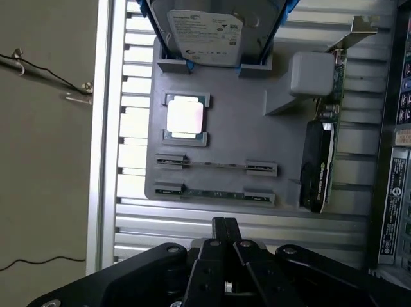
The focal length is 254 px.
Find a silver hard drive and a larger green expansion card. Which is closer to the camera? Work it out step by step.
Silver hard drive: pixel (205, 29), depth ~ 21.5 cm
Larger green expansion card: pixel (324, 160), depth ~ 24.0 cm
Depths: 21.5 < 24.0
Closer: silver hard drive
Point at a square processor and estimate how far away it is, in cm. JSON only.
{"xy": [184, 118], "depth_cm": 30.2}
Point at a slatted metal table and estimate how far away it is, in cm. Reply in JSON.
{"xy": [128, 138], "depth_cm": 33.2}
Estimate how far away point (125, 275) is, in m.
0.084
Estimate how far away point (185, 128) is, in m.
0.302
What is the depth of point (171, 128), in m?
0.303
